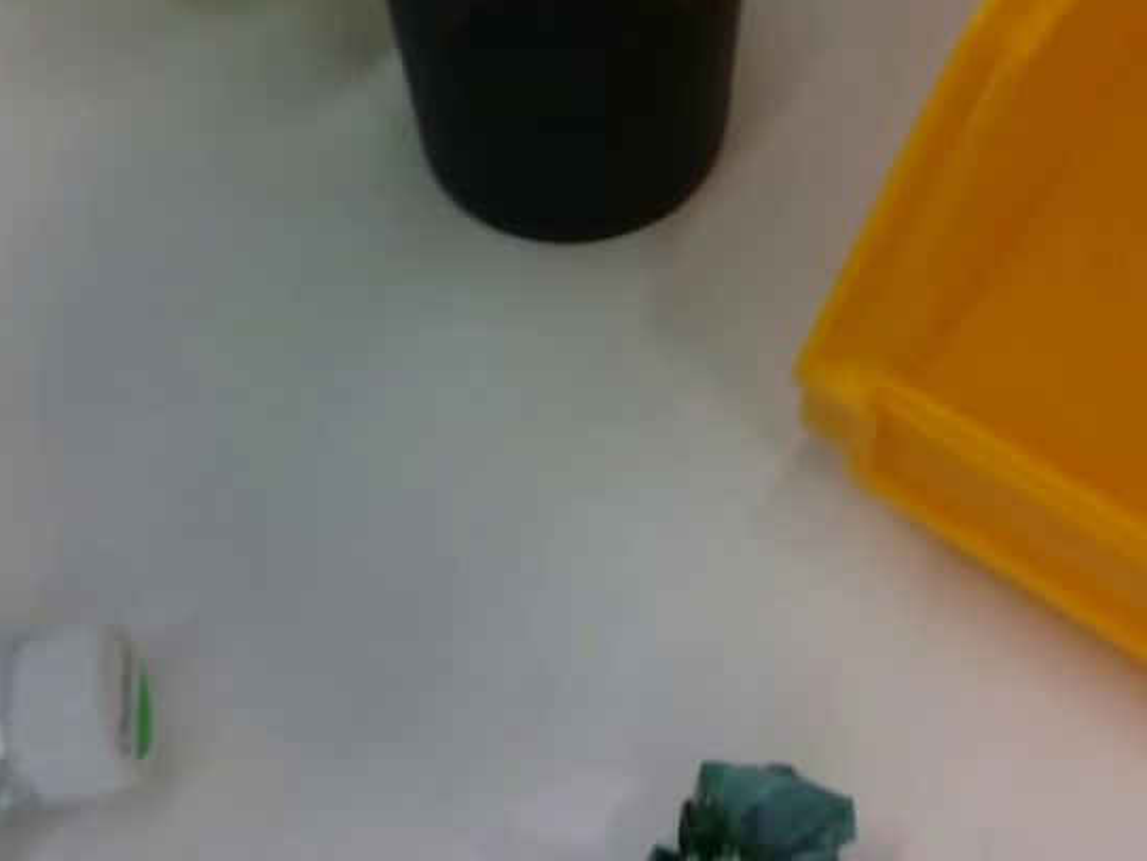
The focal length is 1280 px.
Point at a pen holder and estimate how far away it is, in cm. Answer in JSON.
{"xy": [568, 39], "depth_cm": 25.2}
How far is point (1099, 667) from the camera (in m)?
0.265
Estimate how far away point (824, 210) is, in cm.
31.8
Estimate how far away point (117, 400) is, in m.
0.317
